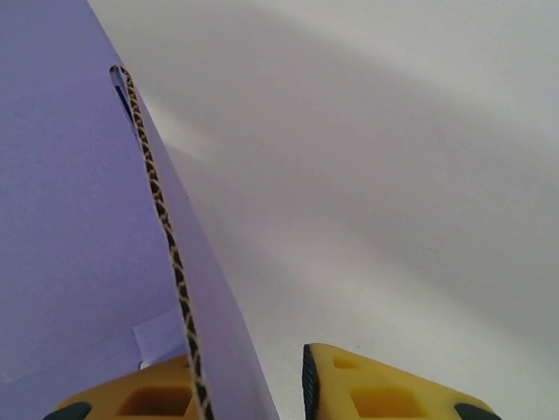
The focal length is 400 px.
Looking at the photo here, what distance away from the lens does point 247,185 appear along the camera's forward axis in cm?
30.2

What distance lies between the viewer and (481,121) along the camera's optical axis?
0.292 meters

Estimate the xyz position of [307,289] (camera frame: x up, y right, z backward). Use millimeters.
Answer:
(-55, 19, -271)

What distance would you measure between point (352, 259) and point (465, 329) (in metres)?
0.083

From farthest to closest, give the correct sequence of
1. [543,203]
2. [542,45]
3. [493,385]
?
1. [542,45]
2. [543,203]
3. [493,385]

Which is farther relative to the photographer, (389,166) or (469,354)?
(389,166)

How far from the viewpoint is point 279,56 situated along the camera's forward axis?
336mm

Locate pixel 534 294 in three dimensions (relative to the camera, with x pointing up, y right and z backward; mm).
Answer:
(-53, 161, -250)

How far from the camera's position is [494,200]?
0.894 feet

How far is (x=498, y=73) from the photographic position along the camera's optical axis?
0.303 metres

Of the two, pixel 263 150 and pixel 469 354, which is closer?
pixel 469 354

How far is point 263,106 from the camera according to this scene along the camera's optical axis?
322 mm

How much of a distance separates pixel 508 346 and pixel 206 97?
0.285 m

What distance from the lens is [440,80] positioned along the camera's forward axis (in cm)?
30.7

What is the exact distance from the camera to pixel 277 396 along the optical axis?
0.252m

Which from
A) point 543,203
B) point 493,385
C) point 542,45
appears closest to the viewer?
point 493,385

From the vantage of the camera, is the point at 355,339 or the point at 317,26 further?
the point at 317,26

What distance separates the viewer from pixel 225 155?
313 mm

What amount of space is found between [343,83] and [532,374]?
239 mm

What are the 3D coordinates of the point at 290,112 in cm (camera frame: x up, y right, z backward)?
(7.7, 0.9, -31.7)

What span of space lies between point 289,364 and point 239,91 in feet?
0.712

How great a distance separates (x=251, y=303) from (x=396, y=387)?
209 millimetres
